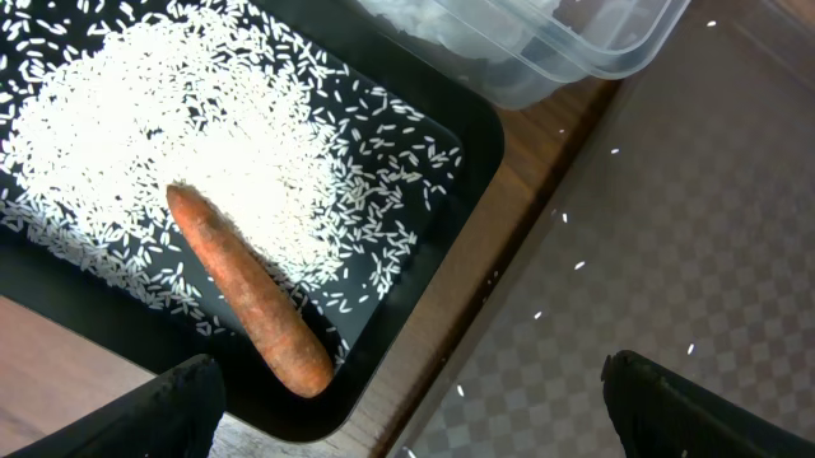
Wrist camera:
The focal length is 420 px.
Q: distance from camera to the black tray at column 43, row 281? Spell it out.
A: Twenty centimetres.
Q: The black tray at column 43, row 281, left or right of the fingertips, and how much? Spell it out.
A: Eighteen centimetres to the left.
Q: Does the sausage at column 284, row 339 appear on the right-hand side relative to the gripper? Reply YES or NO.
A: NO.
